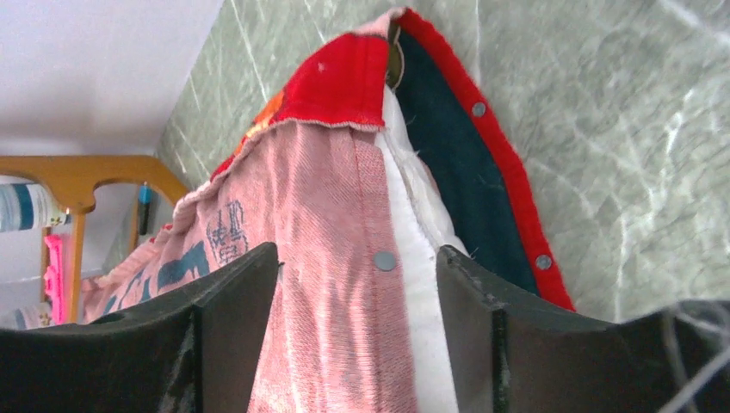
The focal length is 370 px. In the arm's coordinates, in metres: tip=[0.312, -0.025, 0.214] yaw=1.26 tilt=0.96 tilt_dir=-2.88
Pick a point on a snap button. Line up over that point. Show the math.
Snap button: pixel (384, 258)
Where the gripper would land: (513, 205)
Gap right in the picture ≈ -0.018 m
Gap up in the picture ≈ -0.014 m
Picture right, in the arm's axes = (cos(yaw), sin(yaw)) = (cos(1.26), sin(1.26)) = (0.306, 0.952)
Picture up, in the arm's axes = (-sin(yaw), cos(yaw)) = (-0.952, 0.306)
Move = gap right × picture right + gap up × picture up = -0.018 × (0.306, 0.952) + (-0.014) × (-0.952, 0.306) = (0.008, -0.021) m
Target = tip + move = (0.312, -0.025) + (0.008, -0.021) = (0.320, -0.046) m
Distance to move = √(0.008² + (-0.021)²) = 0.022 m
Lined up already (within 0.02 m)? 0.022 ≥ 0.02, so no
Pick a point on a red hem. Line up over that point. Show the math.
Red hem: pixel (548, 277)
Where the gripper would land: (513, 205)
Gap right in the picture ≈ 0.028 m
Gap up in the picture ≈ -0.055 m
Picture right, in the arm's axes = (cos(yaw), sin(yaw)) = (cos(1.26), sin(1.26)) = (0.306, 0.952)
Picture up, in the arm's axes = (-sin(yaw), cos(yaw)) = (-0.952, 0.306)
Move = gap right × picture right + gap up × picture up = 0.028 × (0.306, 0.952) + (-0.055) × (-0.952, 0.306) = (0.061, 0.010) m
Target = tip + move = (0.312, -0.025) + (0.061, 0.010) = (0.373, -0.015) m
Distance to move = √(0.061² + 0.010²) = 0.062 m
Lined up already (within 0.02 m)? 0.062 ≥ 0.02, so no
